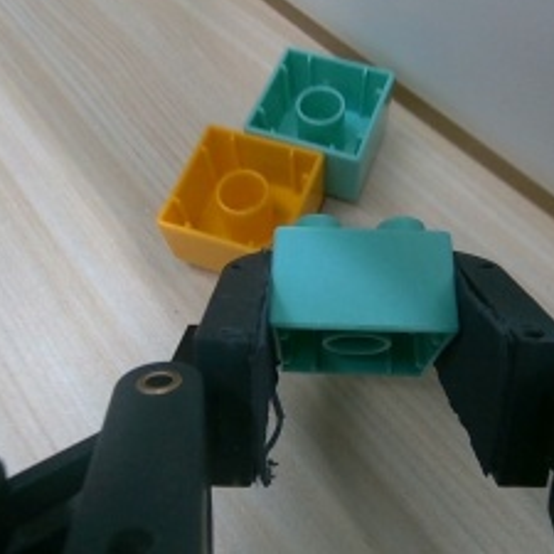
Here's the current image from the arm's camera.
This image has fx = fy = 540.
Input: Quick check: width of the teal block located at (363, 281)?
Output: 3.0 cm
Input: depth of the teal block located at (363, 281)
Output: 9.0 cm
